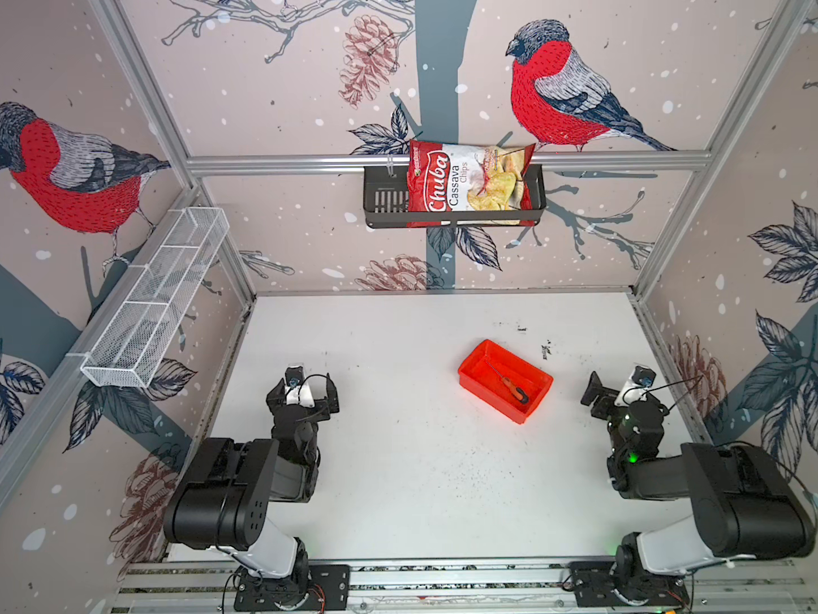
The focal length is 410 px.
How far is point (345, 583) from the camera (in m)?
0.750
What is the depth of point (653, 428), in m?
0.691
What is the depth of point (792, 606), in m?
0.733
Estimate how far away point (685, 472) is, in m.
0.519
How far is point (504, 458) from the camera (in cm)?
90.9
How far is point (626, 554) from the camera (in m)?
0.674
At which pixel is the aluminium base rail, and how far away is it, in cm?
(403, 589), 75.9 cm
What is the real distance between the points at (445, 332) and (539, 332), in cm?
26.3
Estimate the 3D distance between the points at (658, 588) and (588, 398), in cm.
33.9
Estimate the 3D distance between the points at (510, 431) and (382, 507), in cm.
33.1
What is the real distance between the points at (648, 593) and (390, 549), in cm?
45.7
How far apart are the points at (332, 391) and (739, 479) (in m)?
0.672
